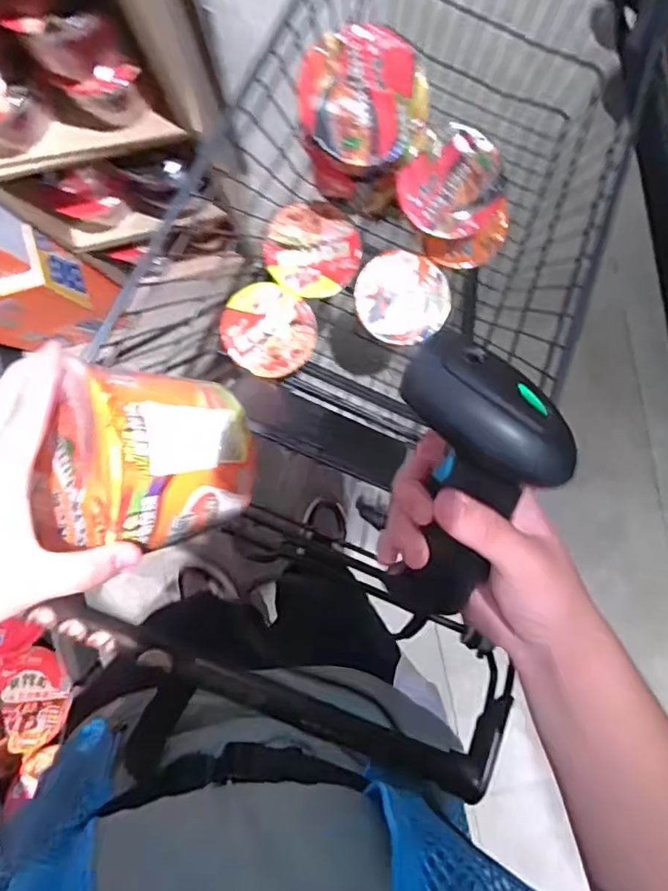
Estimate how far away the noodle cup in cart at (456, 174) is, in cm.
77.0
